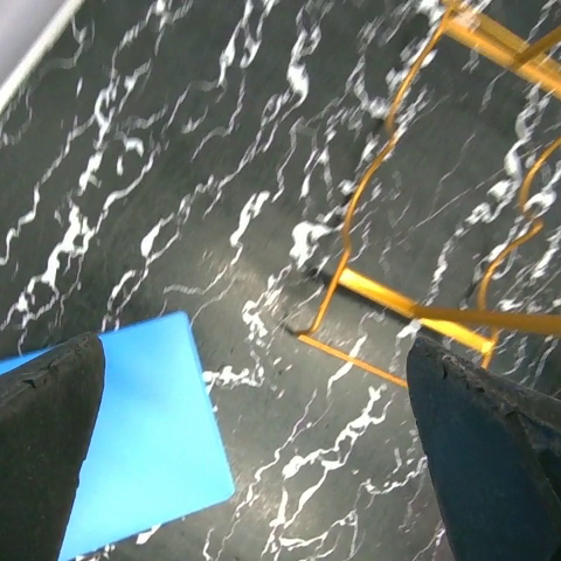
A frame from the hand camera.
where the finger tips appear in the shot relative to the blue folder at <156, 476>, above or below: Above.
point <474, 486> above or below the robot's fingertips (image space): Below.
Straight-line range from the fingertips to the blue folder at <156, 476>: 30.0 cm.
